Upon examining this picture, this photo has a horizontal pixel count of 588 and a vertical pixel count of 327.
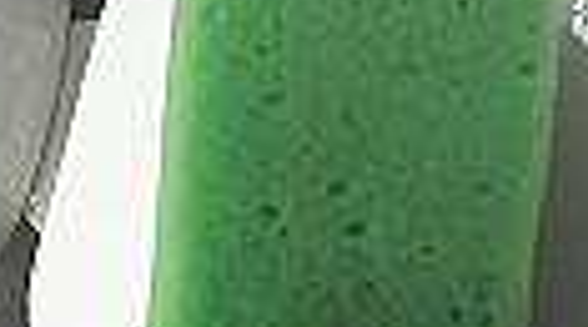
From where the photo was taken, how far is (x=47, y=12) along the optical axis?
1.314 feet

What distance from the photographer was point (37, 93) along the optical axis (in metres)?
0.397

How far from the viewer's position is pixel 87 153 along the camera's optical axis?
294 millimetres

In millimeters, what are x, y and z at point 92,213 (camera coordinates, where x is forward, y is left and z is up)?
(280, 133, -33)

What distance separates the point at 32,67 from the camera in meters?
0.391

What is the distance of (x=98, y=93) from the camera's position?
0.296 m

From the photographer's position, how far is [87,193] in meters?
0.288

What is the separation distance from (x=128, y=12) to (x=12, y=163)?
0.218m

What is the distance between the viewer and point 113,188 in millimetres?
270

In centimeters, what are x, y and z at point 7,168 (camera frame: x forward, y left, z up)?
(39.3, 27.2, -0.5)

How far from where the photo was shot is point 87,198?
287mm

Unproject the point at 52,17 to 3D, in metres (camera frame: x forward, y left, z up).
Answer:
(0.404, 0.234, 0.141)

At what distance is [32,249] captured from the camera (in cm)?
58.6
